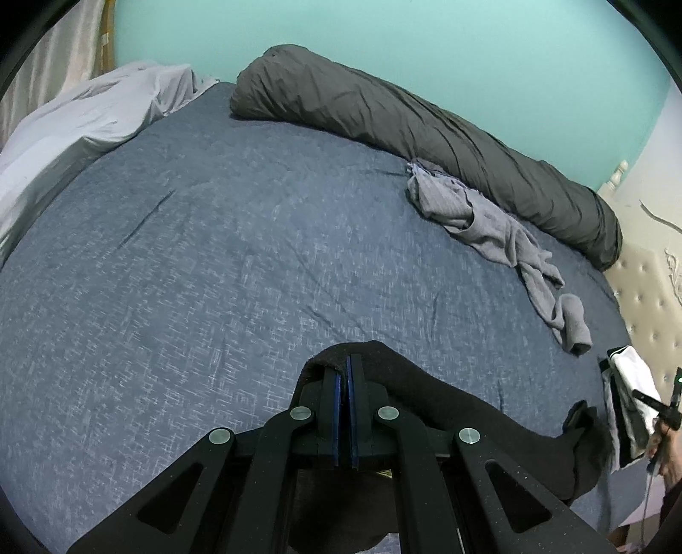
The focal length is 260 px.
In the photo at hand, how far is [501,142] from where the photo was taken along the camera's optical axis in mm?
785

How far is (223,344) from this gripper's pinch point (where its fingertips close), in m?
0.220

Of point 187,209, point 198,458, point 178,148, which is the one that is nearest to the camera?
point 198,458

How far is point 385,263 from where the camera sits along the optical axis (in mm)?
452

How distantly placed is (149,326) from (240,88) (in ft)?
2.295

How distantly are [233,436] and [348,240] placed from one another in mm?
418

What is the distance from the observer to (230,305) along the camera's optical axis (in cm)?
32.6

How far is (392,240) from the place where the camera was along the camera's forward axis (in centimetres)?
49.4

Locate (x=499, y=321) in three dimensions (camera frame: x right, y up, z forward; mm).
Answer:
(318, -61, 462)

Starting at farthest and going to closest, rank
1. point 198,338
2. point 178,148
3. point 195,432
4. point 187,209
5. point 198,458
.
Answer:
point 178,148
point 187,209
point 198,338
point 195,432
point 198,458

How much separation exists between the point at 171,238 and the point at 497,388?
0.597 meters

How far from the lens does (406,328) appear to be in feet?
1.268

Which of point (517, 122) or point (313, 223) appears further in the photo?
point (517, 122)

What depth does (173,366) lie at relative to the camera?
0.253 meters

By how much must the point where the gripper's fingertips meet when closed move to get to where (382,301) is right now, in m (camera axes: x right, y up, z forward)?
(0.063, 0.019, 0.273)

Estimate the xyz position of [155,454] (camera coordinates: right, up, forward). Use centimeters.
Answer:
(-20.2, -17.6, 18.8)

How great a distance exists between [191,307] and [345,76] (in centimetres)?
78.5

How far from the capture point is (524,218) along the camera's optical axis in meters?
0.794

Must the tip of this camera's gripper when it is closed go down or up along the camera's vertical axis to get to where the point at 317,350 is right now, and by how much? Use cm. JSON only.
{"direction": "down", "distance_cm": 4.0}

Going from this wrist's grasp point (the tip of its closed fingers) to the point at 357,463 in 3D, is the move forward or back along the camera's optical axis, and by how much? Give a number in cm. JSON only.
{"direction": "back", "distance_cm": 6.8}

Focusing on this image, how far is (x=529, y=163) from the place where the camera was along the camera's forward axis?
786mm

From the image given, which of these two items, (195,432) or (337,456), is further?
(195,432)

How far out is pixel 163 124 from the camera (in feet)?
1.779

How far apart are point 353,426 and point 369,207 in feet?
1.698

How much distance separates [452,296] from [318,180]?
0.372 metres

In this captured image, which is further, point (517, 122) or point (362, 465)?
point (517, 122)

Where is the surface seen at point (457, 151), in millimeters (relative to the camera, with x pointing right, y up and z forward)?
(370, 450, 703)
